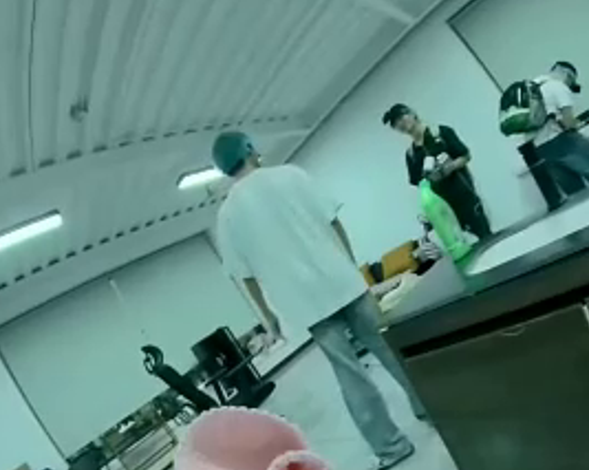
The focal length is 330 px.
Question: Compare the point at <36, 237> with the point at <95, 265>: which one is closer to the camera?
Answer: That's the point at <36, 237>.

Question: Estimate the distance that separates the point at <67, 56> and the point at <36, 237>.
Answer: roughly 7.1 ft

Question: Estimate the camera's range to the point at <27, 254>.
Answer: Maybe 10.7 ft.

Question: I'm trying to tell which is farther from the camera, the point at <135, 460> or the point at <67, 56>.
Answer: The farther one is the point at <135, 460>.

